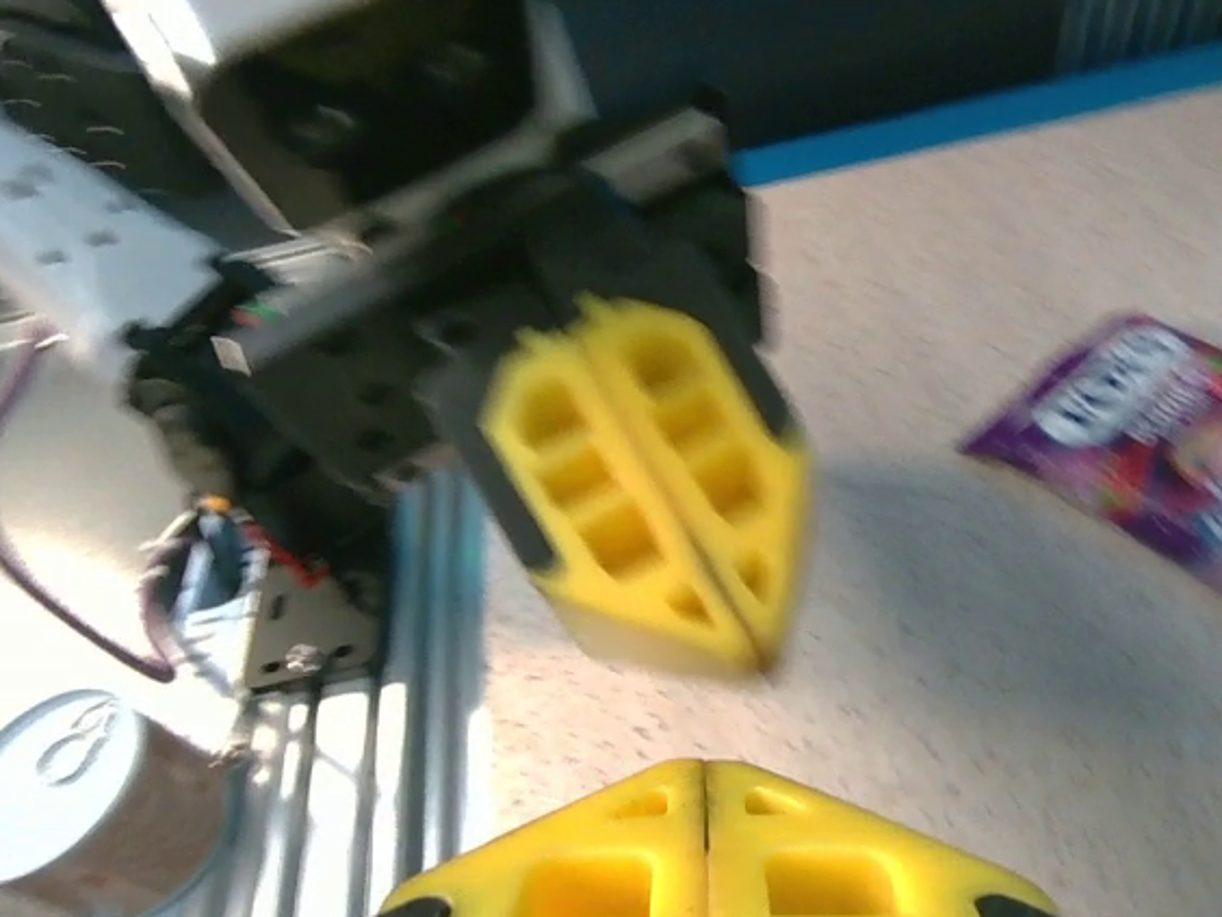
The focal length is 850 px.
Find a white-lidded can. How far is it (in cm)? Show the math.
Pixel: (113, 807)
Endpoints: (113, 696), (113, 915)
Size in the image = 915 − 696 = 219 px
True size ≈ 8.4 cm
Distance from the camera = focal length × true size / size in the image = 850 × 8.4 / 219 = 32.6 cm
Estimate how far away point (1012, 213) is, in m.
0.561
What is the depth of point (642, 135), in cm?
15.9
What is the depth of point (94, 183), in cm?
33.8
